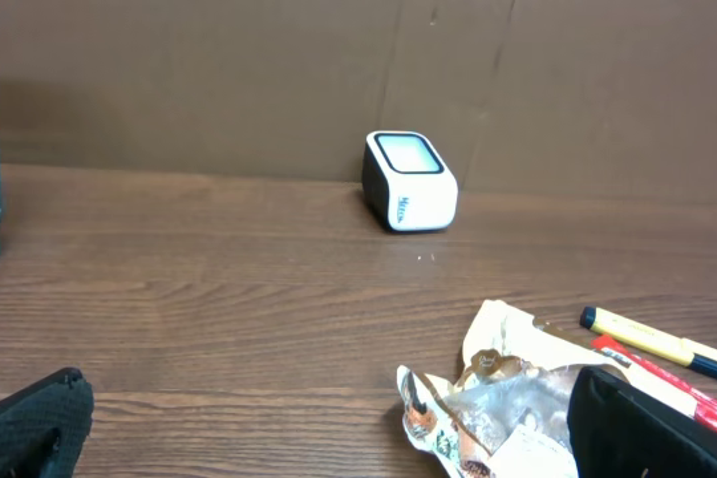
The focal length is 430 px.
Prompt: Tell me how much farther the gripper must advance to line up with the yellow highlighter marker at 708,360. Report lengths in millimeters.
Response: It's 201 millimeters.

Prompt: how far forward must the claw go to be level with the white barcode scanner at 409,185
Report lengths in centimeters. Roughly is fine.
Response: About 39 centimeters along the axis.

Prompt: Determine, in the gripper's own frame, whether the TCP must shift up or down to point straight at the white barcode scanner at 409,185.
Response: The gripper should go down.

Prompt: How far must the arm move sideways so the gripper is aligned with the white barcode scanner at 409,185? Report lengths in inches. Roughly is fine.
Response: Estimate: 4 inches right.

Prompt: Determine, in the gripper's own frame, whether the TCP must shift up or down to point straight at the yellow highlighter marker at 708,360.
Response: It's down in the gripper's frame.

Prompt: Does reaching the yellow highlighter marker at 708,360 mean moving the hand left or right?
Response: Right, I think.

